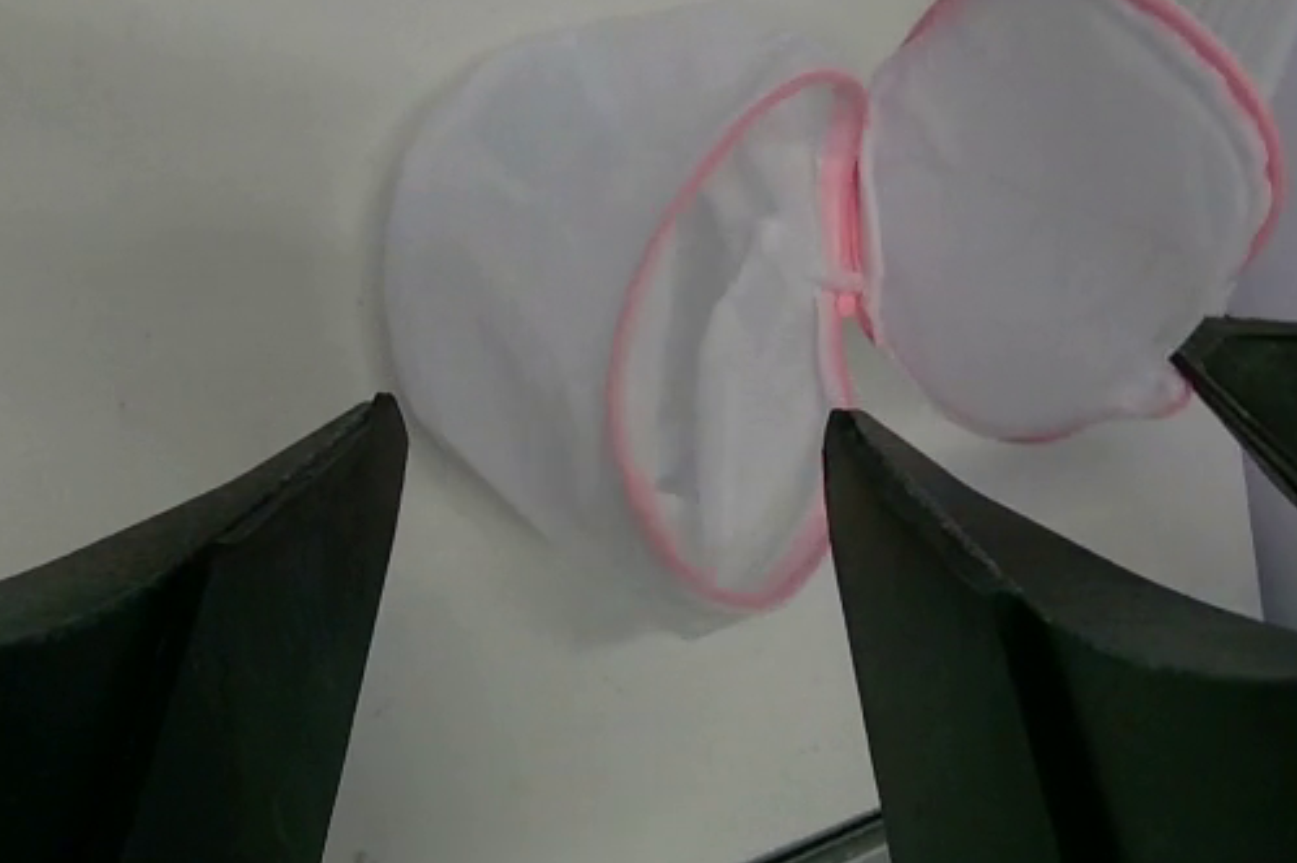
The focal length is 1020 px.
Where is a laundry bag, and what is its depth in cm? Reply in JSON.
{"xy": [645, 217], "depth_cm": 39.0}
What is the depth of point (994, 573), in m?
0.086
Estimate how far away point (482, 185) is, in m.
0.358
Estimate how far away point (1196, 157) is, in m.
0.296
